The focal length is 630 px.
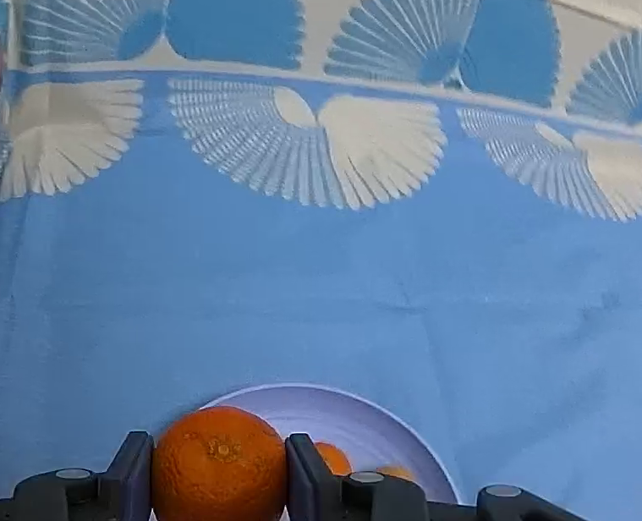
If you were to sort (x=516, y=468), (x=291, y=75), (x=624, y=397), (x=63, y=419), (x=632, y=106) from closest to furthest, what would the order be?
(x=63, y=419)
(x=516, y=468)
(x=624, y=397)
(x=291, y=75)
(x=632, y=106)

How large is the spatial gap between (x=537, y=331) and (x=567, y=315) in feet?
0.130

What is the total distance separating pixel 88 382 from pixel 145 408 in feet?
0.140

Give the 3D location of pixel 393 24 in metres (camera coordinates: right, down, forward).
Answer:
(0.079, -0.237, 0.604)

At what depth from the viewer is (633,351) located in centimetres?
50.7

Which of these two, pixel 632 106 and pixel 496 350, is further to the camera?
pixel 632 106

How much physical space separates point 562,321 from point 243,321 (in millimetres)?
272

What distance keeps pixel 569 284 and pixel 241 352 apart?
0.306 m

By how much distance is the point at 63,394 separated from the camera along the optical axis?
1.252 ft

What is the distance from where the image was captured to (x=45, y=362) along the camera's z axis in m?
0.392

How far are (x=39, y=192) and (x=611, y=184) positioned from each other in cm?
59.2

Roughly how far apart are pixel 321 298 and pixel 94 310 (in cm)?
17.1

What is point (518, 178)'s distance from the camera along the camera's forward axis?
2.057 feet

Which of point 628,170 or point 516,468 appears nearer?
point 516,468

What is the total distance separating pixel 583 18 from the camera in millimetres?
637

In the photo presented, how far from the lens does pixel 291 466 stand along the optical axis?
0.427 ft

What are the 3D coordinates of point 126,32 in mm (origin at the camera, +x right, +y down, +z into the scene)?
(-173, -213, 534)

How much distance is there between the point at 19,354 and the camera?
0.389 meters

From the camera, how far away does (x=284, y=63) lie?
0.602 m

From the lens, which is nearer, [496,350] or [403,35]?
[496,350]

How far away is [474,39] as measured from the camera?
2.074ft

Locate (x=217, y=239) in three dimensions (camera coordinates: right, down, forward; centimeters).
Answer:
(-8.3, -1.7, 50.2)

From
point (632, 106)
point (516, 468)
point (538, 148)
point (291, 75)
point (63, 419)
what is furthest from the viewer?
point (632, 106)
